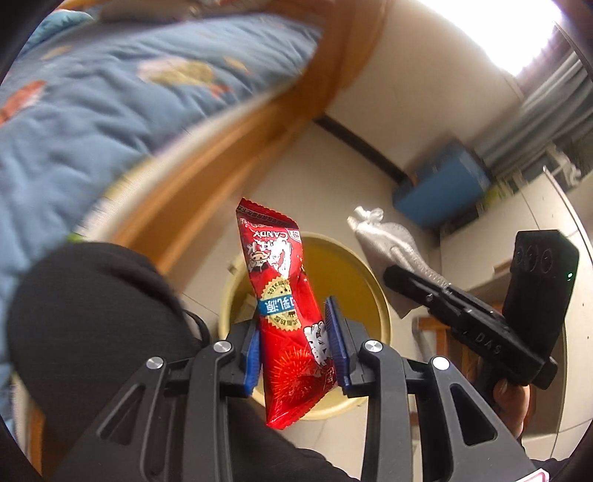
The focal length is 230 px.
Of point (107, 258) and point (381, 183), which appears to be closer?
point (107, 258)

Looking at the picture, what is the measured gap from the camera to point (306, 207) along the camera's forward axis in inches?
30.83

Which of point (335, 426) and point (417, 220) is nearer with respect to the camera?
point (335, 426)

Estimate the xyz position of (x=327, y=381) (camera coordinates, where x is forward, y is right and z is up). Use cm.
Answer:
(9.1, 1.4, -6.1)

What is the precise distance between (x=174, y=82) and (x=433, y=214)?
113.2 centimetres

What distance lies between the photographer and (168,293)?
0.412 feet

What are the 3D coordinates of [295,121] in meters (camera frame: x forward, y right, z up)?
(0.587, -0.006, 0.363)

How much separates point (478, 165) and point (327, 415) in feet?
3.384

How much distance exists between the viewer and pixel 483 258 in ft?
2.223

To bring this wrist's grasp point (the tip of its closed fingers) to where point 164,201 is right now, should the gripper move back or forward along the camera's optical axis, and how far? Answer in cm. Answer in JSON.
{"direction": "forward", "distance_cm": 8.6}

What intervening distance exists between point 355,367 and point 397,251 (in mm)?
109

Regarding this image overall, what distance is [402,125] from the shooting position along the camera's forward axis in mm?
906

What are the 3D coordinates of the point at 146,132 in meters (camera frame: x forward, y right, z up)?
(0.182, -0.162, 0.124)

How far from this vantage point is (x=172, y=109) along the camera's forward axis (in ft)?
0.663

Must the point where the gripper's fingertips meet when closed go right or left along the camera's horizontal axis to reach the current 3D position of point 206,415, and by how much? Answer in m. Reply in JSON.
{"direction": "left", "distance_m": 0.023}

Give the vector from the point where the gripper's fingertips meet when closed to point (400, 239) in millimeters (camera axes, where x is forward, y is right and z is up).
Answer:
(32, 79, 41)

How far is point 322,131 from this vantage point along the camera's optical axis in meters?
1.058

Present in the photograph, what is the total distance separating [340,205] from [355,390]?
840 millimetres

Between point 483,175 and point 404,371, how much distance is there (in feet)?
3.513

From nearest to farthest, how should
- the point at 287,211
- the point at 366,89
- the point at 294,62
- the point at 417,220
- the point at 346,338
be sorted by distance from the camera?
the point at 346,338
the point at 294,62
the point at 287,211
the point at 366,89
the point at 417,220

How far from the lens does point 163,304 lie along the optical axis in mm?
121

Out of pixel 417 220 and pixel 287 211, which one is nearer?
pixel 287 211

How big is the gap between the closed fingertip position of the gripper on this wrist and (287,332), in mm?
41

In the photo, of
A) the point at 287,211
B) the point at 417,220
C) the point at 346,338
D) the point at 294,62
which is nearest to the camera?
the point at 346,338

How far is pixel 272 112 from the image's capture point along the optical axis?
0.386m

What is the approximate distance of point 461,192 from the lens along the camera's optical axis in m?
0.810
